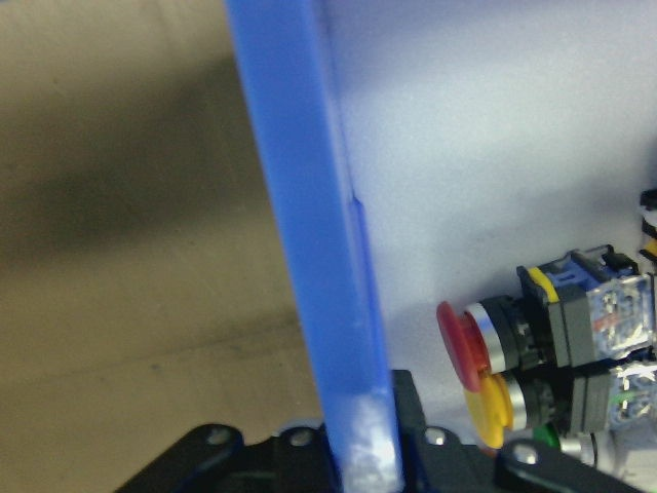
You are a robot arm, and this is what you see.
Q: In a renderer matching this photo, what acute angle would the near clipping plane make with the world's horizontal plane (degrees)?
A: 22 degrees
